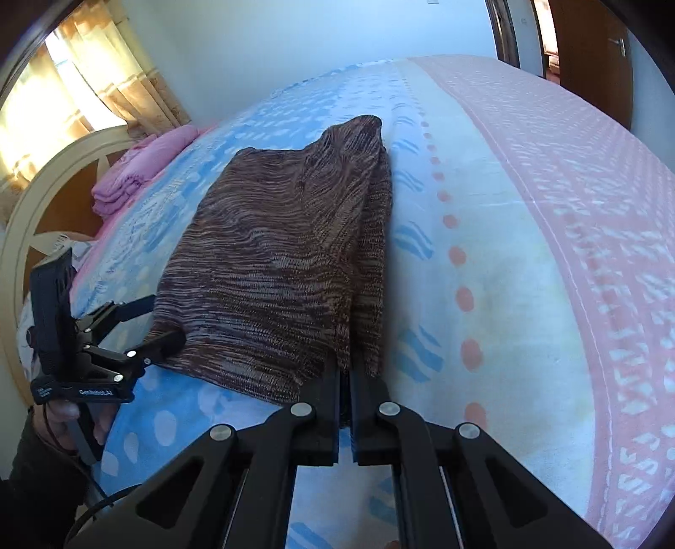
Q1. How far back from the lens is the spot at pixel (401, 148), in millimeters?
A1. 244 mm or so.

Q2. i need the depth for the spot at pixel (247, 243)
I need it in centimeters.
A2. It's about 17.6 cm away.

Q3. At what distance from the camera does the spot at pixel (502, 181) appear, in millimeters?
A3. About 175 mm from the camera.

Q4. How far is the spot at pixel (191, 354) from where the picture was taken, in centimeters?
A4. It's about 15.9 cm away.

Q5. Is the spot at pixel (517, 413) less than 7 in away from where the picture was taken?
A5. Yes

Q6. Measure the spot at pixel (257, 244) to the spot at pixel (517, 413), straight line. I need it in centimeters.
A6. They're about 18.2 cm apart.

